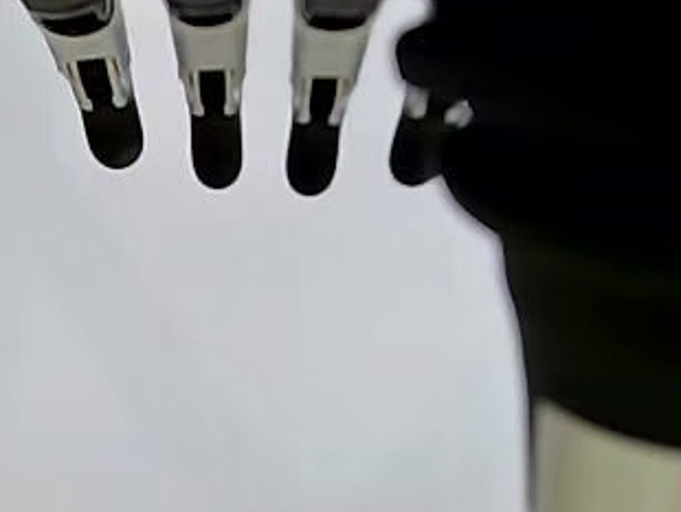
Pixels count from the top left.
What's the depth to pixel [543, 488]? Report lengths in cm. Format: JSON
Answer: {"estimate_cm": 7.9}
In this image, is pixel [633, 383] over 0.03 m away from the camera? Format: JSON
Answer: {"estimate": true}
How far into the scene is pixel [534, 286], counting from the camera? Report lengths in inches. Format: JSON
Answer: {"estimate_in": 2.1}
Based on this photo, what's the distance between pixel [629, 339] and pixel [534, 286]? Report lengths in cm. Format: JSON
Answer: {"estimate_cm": 0.8}
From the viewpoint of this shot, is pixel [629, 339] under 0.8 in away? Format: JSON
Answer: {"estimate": false}
